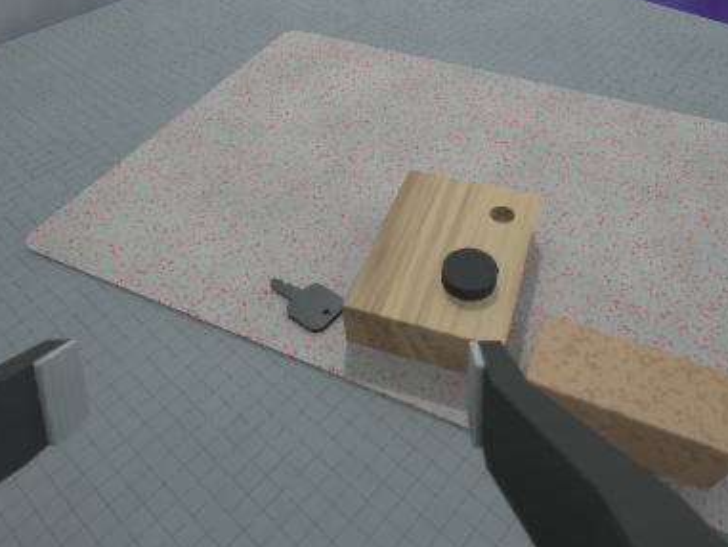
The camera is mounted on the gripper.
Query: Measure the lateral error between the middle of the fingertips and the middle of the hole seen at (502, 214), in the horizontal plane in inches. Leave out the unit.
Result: 6.6
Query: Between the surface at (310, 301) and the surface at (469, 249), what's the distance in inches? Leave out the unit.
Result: 3.5
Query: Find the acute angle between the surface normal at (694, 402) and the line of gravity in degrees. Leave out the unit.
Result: 0
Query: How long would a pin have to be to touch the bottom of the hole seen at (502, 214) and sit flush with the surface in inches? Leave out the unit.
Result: 0.3
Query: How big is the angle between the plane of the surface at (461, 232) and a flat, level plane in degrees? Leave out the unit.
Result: 0
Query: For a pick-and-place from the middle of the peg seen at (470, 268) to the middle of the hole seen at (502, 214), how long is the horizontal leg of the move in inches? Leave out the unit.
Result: 2.0
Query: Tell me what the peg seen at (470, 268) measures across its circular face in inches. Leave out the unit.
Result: 1.0
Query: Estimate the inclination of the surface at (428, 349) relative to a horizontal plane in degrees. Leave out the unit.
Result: 90
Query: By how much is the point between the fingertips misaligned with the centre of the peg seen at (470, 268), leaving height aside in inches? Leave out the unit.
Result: 4.6
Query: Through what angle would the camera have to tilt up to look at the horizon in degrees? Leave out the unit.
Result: 49
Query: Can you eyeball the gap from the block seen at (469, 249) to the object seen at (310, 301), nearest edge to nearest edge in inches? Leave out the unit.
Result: 0.3
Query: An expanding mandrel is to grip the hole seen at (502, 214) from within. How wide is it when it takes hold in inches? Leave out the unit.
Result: 0.5
